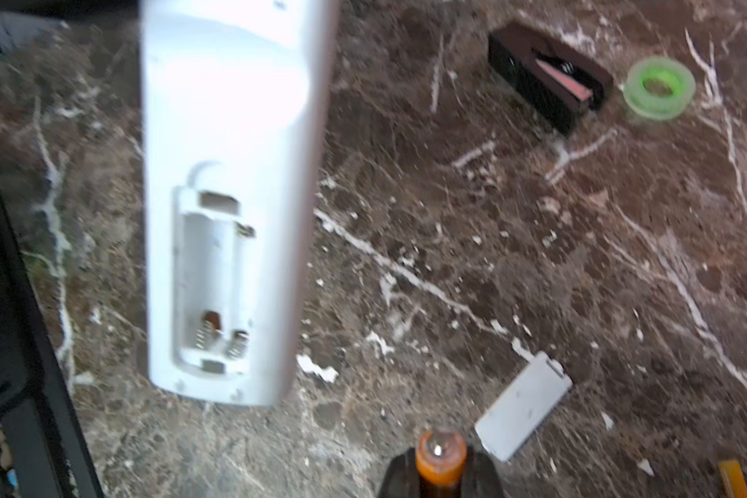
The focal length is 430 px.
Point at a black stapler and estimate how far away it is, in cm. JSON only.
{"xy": [561, 82], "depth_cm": 33.6}
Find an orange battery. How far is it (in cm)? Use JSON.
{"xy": [730, 468], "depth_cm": 22.8}
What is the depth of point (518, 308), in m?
0.283
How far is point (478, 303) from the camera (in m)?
0.287
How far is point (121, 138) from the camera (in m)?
0.379
